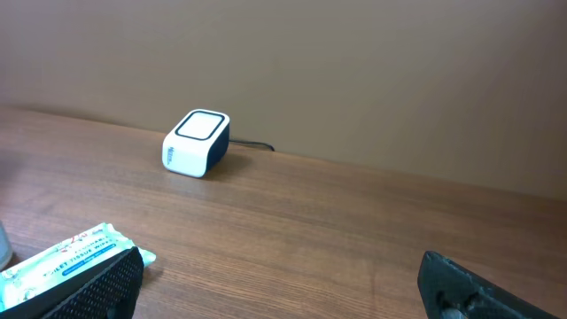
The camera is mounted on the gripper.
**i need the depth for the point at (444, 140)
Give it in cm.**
57.4

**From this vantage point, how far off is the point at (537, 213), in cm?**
51.9

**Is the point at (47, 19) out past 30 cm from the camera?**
Yep.

